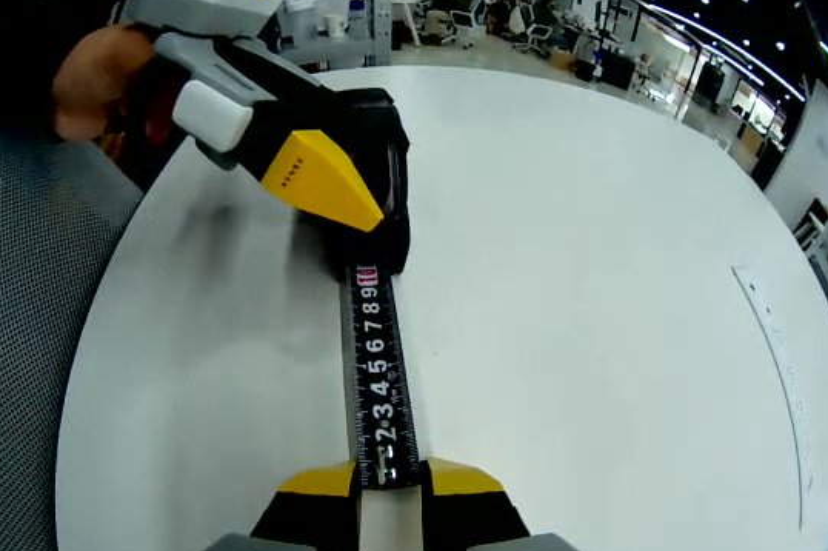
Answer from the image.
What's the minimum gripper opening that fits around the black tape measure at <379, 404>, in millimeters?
25 mm

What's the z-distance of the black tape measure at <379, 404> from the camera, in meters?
0.13 m or so.

